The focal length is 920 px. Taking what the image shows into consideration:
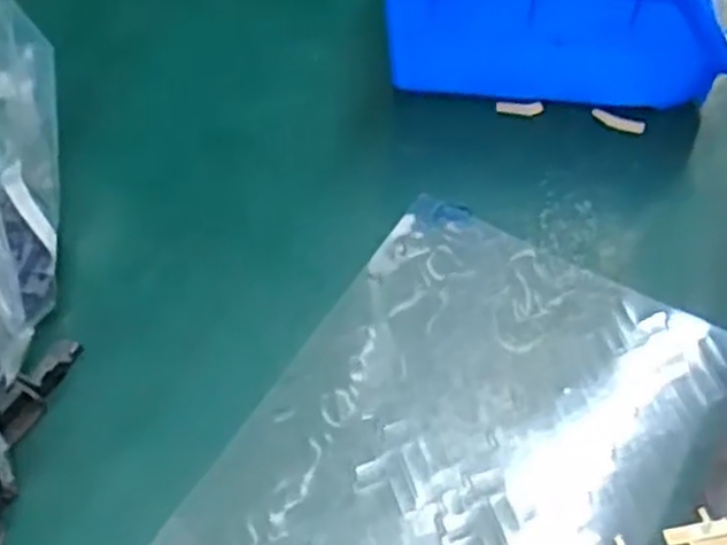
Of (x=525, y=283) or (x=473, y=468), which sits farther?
(x=525, y=283)

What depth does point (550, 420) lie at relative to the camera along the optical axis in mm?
303

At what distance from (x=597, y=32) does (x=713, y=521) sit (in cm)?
17.6

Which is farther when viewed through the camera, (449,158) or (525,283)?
(449,158)

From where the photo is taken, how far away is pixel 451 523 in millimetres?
287

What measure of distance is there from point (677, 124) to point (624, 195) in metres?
0.044

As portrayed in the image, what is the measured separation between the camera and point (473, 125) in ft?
1.227

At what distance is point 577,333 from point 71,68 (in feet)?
0.773

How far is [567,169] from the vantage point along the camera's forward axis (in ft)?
1.182

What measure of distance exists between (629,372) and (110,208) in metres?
0.206

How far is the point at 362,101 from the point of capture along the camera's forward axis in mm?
386

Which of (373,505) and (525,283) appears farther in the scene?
(525,283)

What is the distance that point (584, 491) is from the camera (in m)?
0.288

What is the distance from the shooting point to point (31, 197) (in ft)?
1.092

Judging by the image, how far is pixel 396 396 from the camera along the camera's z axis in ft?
1.024

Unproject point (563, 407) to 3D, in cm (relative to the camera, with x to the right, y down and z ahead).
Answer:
(6.8, 4.6, 30.5)

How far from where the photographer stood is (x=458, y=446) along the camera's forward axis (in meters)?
0.302

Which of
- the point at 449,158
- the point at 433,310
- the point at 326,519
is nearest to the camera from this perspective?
the point at 326,519

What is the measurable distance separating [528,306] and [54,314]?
0.559ft

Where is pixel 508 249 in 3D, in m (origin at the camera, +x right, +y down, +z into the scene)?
(0.055, -0.008, 0.340)

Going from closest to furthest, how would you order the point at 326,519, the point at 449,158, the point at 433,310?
the point at 326,519 < the point at 433,310 < the point at 449,158

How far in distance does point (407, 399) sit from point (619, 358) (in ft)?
0.244

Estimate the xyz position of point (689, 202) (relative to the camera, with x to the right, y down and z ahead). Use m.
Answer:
(0.126, -0.027, 0.347)
